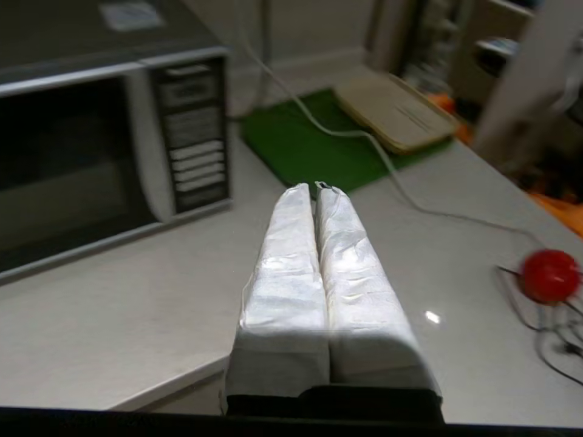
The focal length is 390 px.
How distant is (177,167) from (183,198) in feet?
0.20

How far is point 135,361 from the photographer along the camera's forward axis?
0.48m

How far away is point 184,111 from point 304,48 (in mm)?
553

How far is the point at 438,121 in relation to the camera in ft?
2.56

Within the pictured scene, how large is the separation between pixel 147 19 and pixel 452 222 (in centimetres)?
55.4

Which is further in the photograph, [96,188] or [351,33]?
[351,33]

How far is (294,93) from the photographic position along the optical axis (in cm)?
88.3

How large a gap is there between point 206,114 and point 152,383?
0.34 metres

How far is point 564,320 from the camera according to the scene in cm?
57.6

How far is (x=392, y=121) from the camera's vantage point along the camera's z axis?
0.77m

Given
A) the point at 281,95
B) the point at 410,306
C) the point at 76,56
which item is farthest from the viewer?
the point at 281,95

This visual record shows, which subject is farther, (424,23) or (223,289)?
(424,23)

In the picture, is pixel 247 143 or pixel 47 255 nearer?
pixel 47 255

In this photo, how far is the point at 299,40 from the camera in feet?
2.96

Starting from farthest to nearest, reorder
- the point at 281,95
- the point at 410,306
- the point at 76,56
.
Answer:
the point at 281,95 → the point at 410,306 → the point at 76,56

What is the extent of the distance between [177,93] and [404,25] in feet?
2.64

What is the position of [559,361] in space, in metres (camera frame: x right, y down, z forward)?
(0.362, 0.194, 0.540)

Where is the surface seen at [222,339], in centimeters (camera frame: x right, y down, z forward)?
(-9.0, 15.7, 50.4)

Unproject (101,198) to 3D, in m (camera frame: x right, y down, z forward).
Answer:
(-0.252, -0.026, 0.505)

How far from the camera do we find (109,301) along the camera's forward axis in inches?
20.79

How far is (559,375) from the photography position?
52.8 centimetres

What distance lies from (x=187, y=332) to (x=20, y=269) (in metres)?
0.25

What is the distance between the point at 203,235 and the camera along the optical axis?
2.011ft
